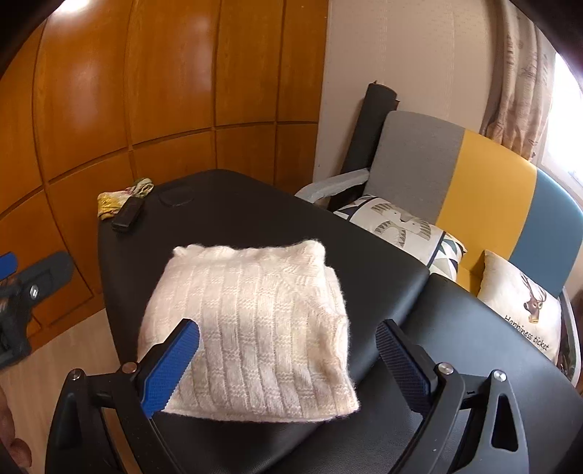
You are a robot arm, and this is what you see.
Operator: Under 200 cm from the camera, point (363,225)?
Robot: yep
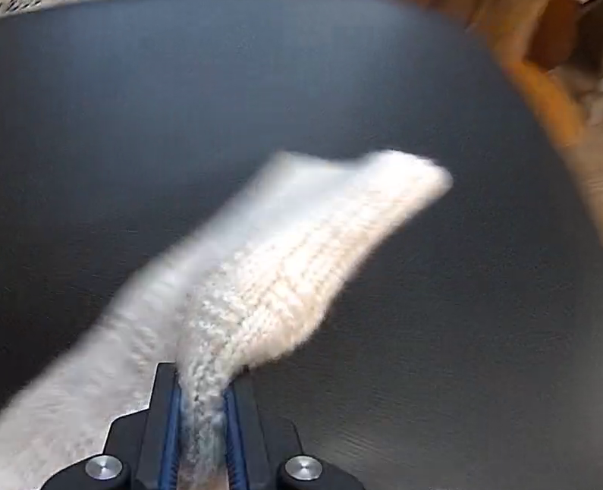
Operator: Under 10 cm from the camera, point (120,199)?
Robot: nope
